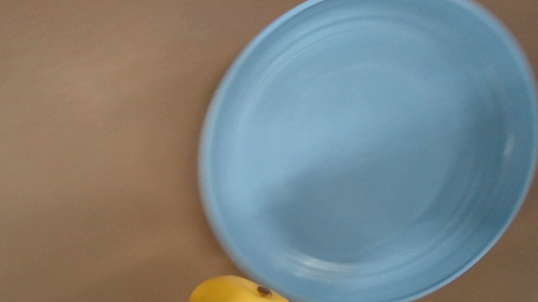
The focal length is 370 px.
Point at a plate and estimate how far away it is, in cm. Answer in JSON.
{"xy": [372, 137], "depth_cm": 22.6}
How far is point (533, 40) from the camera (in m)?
0.22
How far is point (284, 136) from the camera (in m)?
0.23
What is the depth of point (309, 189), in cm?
23.6
